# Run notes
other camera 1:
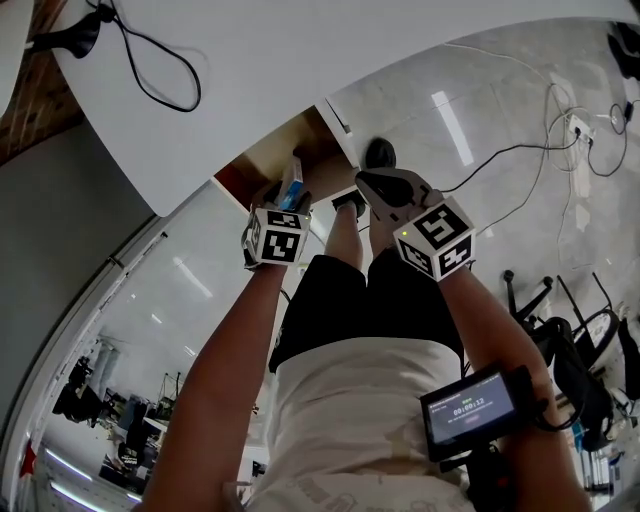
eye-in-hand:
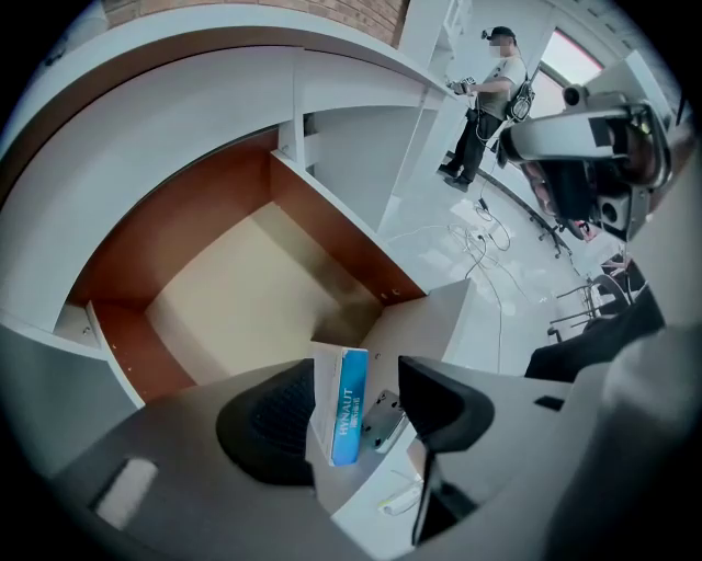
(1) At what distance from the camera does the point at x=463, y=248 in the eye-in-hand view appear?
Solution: Roughly 103.3 centimetres from the viewpoint.
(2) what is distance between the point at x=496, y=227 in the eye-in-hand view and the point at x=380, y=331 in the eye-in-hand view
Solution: Straight line: 177.2 centimetres.
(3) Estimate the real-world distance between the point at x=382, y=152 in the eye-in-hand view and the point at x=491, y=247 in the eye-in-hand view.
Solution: Somewhere around 117.5 centimetres.
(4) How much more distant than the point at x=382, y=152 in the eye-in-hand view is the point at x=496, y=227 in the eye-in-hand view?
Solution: Something like 70.3 centimetres.
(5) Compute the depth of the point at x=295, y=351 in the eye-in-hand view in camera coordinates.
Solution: Around 21.0 centimetres.
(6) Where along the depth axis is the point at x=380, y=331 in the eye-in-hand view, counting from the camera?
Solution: Its depth is about 22.4 centimetres.
